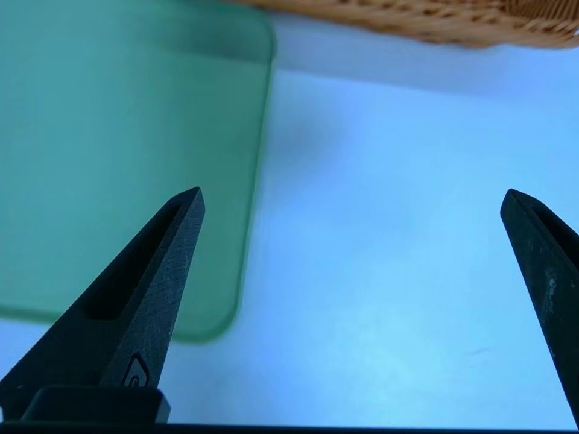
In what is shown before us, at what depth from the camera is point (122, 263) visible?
88mm

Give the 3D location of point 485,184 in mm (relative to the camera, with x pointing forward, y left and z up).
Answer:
(313, -163, 27)

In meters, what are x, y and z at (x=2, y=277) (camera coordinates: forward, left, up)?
(0.324, 0.226, -0.048)

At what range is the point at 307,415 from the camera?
31.4cm

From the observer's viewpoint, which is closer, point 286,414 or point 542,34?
point 542,34

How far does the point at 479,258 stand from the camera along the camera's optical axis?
0.312 m

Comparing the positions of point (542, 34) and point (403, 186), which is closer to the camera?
point (542, 34)

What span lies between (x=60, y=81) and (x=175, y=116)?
3.78 inches

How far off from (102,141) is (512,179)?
337mm

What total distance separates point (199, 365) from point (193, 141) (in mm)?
180

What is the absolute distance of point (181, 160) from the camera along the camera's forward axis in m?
0.320

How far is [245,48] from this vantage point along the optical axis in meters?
0.320

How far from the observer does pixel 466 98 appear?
0.316 meters

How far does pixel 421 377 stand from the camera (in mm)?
311

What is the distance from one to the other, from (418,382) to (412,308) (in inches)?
2.38

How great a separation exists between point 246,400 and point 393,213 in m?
0.193

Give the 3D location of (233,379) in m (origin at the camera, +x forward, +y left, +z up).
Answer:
(0.317, 0.045, -0.131)

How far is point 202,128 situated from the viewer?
1.051 ft

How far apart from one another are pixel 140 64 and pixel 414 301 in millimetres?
293

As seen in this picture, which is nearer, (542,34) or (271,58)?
(542,34)

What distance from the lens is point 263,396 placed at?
1.037 feet
